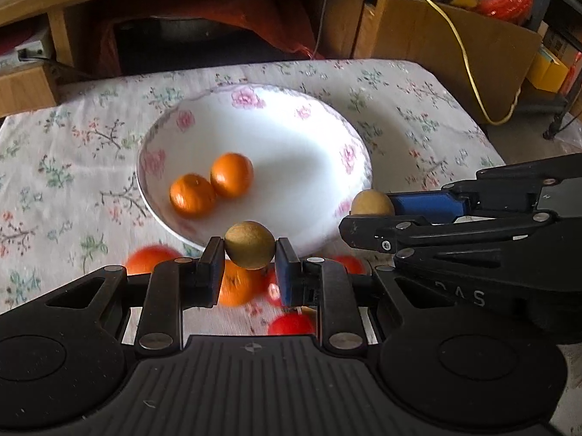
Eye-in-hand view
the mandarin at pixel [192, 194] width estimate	3.1 cm.
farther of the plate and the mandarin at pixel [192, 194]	The plate.
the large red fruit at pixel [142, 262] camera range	17.5 cm.
